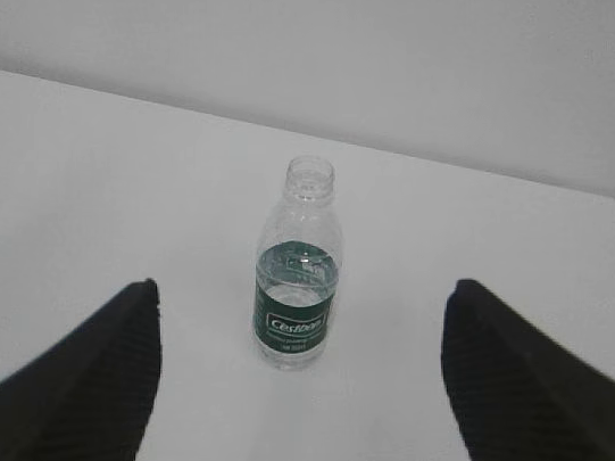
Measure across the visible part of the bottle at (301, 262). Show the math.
Actual span ≈ 5.7 cm
Edges: (257, 260), (341, 264)
Apparent span = √((341 − 257)² + (264 − 260)²) = 84 px
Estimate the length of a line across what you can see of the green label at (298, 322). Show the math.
Actual span ≈ 5.3 cm
Edges: (255, 315), (327, 327)
Apparent span = √((327 − 255)² + (327 − 315)²) = 73 px
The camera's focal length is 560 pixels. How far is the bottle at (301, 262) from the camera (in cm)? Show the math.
Distance = focal length × actual span / apparent span = 560 × 5.7 / 84 = 38.0 cm
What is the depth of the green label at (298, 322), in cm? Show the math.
Distance = focal length × actual span / apparent span = 560 × 5.3 / 73 = 40.7 cm
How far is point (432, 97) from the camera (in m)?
0.643
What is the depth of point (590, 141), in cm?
63.2
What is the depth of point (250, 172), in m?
0.628
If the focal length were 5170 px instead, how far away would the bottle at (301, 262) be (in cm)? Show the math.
Distance = focal length × actual span / apparent span = 5170 × 5.7 / 84 = 350.8 cm
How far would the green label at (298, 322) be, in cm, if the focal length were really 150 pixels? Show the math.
Distance = focal length × actual span / apparent span = 150 × 5.3 / 73 = 10.9 cm
